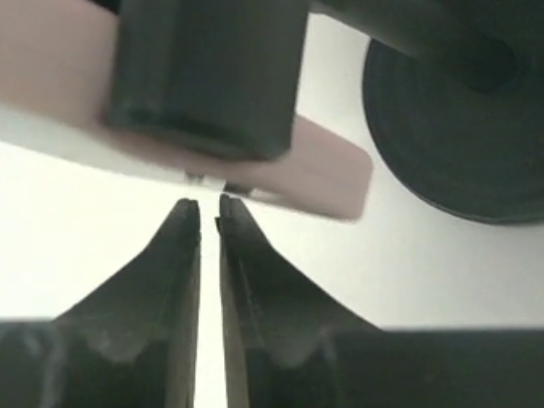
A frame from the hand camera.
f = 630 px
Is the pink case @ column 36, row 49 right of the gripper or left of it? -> left
